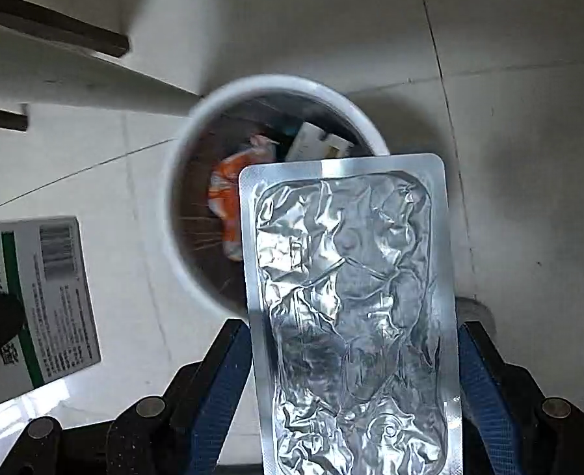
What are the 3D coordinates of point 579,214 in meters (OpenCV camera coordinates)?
(0.436, -0.033, 0.499)

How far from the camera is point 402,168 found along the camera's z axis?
5.10 inches

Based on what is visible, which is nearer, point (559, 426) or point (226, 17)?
point (559, 426)

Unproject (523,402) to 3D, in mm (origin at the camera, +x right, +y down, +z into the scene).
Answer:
(47, 36, 69)

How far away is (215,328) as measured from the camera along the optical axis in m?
0.72

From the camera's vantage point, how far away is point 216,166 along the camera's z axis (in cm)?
45.0

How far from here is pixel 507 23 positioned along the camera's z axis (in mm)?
493

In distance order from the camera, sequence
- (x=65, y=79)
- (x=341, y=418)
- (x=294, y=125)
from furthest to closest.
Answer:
(x=294, y=125), (x=65, y=79), (x=341, y=418)

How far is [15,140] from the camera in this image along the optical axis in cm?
86.0

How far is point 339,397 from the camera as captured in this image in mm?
124

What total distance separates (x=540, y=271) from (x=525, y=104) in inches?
10.22

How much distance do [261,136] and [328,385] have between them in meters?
0.38

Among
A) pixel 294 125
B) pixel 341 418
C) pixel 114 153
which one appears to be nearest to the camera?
pixel 341 418

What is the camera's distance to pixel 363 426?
122 mm

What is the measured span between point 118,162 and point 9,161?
1.468 ft

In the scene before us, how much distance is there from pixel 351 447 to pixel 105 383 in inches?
35.87

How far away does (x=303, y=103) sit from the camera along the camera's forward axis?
394mm

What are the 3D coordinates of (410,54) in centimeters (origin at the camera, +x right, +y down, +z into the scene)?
(17.5, -28.1, 54.9)

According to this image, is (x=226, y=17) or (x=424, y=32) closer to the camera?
(x=424, y=32)

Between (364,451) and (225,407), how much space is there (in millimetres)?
56

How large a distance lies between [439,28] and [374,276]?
0.56 m

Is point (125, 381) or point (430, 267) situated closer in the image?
point (430, 267)

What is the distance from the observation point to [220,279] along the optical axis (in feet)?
1.40
